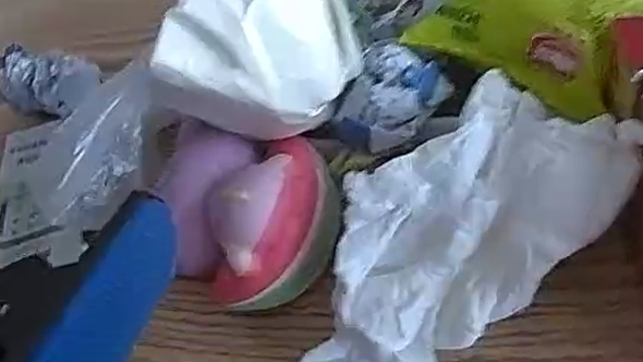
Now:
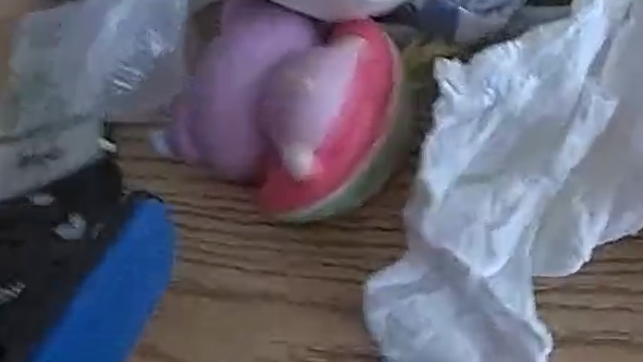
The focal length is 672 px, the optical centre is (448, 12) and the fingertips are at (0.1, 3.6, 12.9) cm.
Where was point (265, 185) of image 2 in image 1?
[215, 280]
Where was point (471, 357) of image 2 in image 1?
out of view
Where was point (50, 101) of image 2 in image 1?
[32, 212]
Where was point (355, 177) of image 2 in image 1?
[289, 271]
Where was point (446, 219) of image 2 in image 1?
[361, 305]
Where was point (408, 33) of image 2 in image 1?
[334, 146]
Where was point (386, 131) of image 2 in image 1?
[314, 232]
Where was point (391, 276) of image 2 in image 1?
[322, 353]
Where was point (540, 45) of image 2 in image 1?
[429, 156]
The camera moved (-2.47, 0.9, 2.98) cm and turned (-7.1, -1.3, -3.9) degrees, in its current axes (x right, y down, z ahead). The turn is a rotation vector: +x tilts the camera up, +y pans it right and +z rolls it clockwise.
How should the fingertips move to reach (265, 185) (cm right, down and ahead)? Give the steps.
Match in image 1: (215, 280)
Lens distortion: too large to triangulate
Depth ≈ 17.2 cm
Right of the camera ≈ -4.9 cm
Down from the camera ≈ 4.7 cm
From the fingertips = (right, down, depth) − fingertips = (-4.9, 4.7, 17.2) − (0.1, 3.6, 12.9) = (-5.0, 1.1, 4.3) cm
Between the fingers? no
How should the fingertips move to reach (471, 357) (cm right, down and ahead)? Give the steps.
Match in image 1: out of view, so can't triangulate
Depth ≈ 14.3 cm
Right of the camera ≈ 0.5 cm
Down from the camera ≈ 8.1 cm
From the fingertips = (right, down, depth) − fingertips = (0.5, 8.1, 14.3) − (0.1, 3.6, 12.9) = (0.4, 4.5, 1.4) cm
Between the fingers? no
